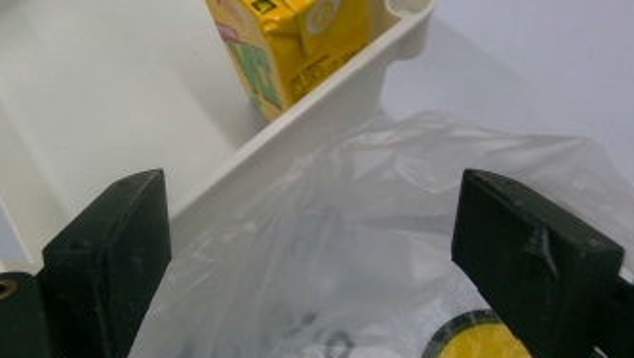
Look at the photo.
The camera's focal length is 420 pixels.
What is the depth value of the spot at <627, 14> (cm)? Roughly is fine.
Approx. 24 centimetres

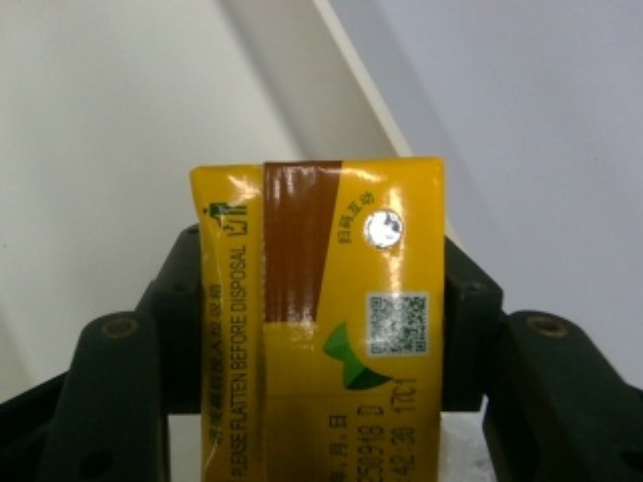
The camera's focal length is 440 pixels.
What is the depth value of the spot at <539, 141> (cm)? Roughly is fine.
Approx. 24 centimetres

